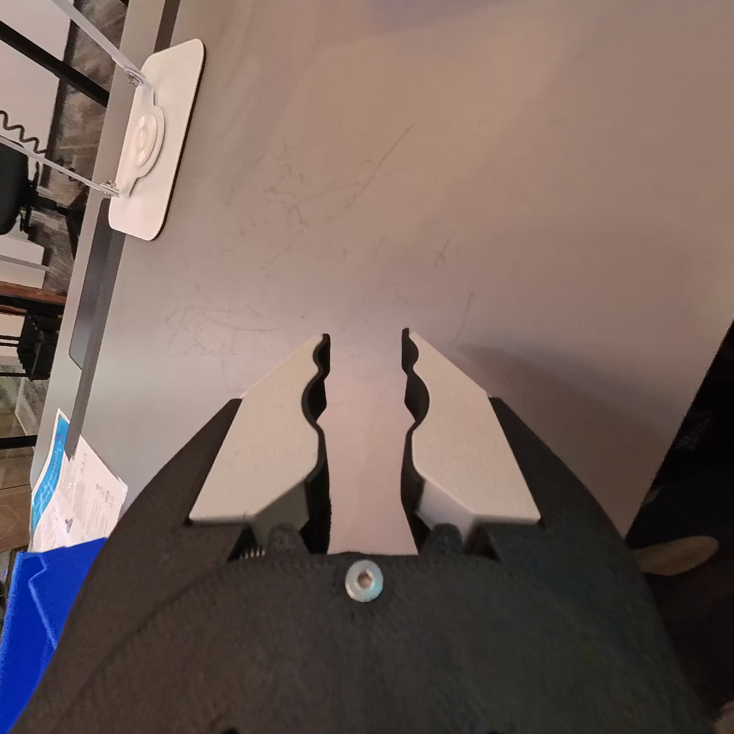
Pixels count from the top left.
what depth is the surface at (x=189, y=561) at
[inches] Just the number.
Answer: 2.2
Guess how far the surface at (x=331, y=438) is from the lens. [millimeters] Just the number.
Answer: 214
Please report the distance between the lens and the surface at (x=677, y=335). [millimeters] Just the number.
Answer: 125
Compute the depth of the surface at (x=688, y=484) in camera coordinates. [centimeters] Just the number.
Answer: 18.4
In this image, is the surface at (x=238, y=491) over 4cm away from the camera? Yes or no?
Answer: Yes
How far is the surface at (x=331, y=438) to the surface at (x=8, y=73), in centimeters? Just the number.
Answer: 491.1
